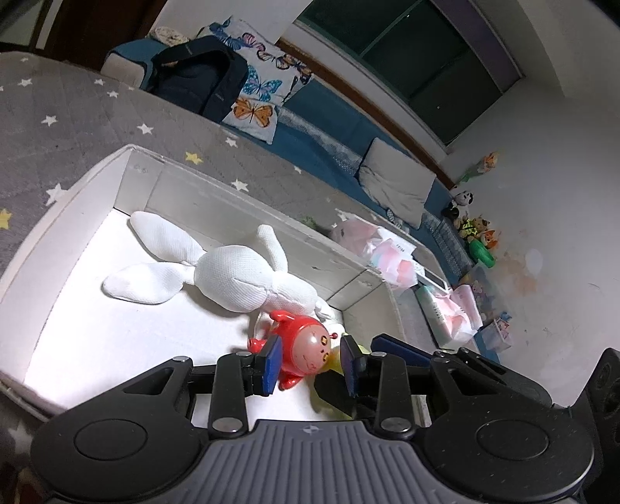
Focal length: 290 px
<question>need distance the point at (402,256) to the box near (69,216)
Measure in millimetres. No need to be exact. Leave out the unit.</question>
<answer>394</answer>
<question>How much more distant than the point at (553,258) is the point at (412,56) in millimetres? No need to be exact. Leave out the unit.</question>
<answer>437</answer>
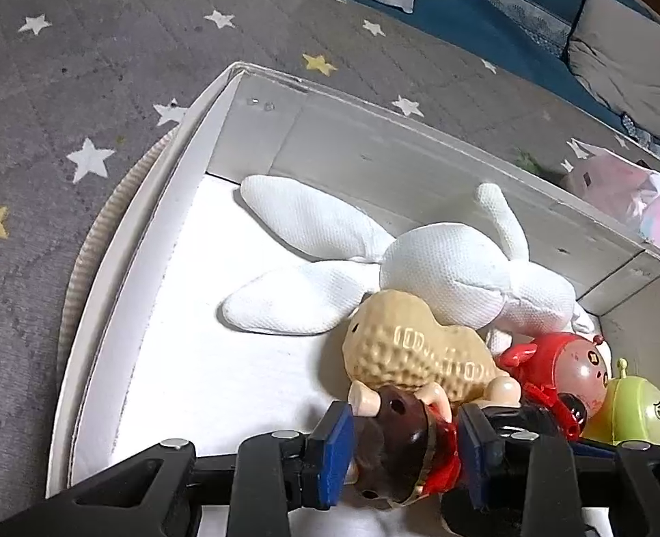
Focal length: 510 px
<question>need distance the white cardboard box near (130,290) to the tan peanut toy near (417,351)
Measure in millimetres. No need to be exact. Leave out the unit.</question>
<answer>106</answer>
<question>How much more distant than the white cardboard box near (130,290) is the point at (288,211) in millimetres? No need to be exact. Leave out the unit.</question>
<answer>96</answer>
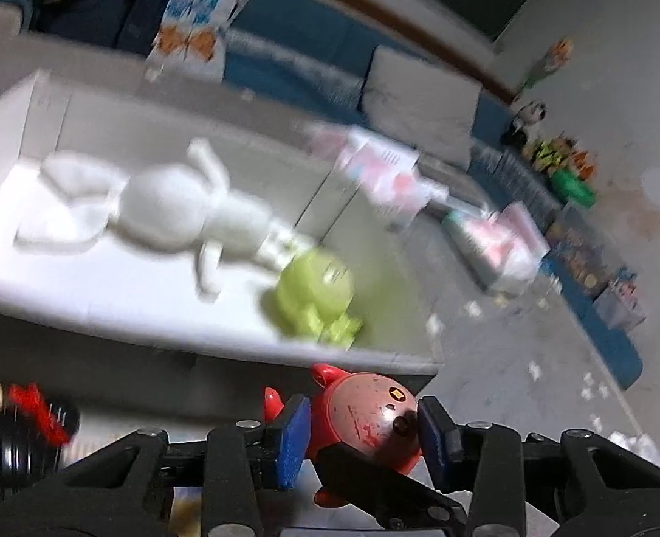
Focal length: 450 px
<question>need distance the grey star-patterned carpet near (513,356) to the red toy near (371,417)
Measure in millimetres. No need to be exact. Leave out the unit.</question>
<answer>344</answer>
